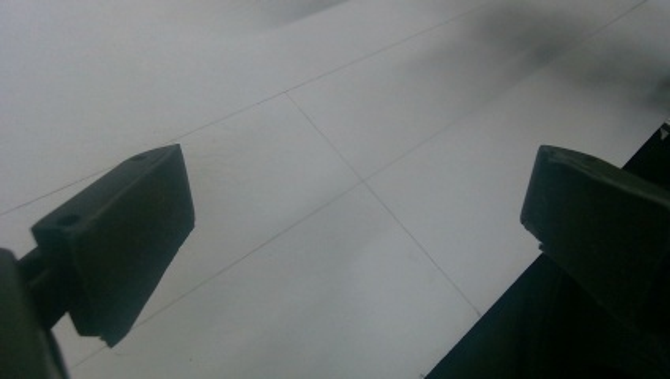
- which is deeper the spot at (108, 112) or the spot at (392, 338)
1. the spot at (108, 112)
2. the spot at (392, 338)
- 1
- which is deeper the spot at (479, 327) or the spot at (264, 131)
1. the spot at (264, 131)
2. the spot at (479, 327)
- 1
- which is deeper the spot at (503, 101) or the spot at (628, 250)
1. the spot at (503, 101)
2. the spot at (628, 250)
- 1
